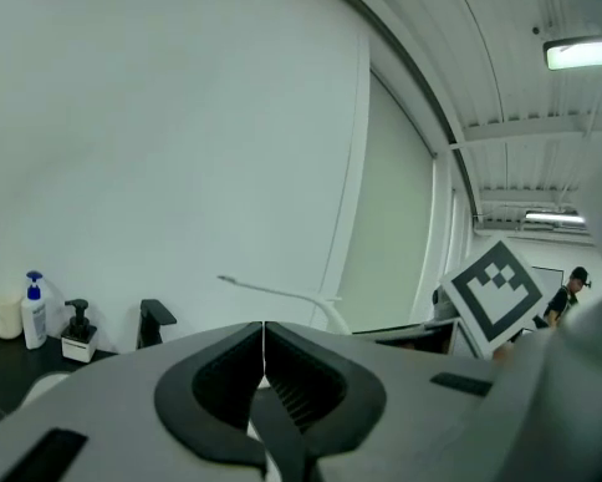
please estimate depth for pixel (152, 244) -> Close to 33.2 centimetres.
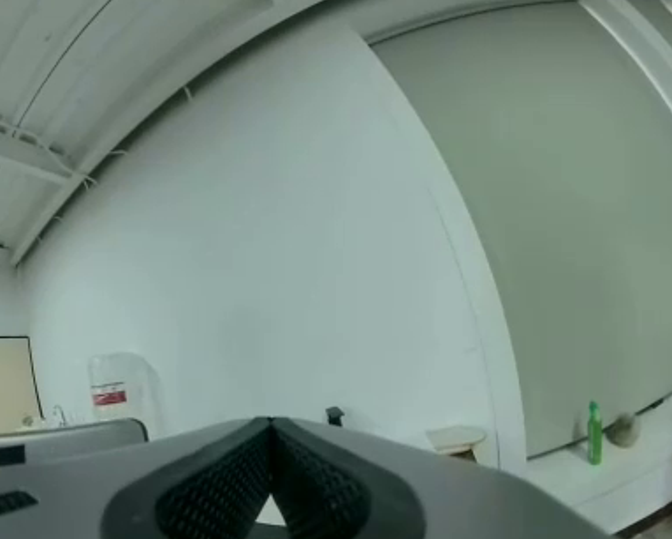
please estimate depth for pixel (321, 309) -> Close to 91.7 centimetres.
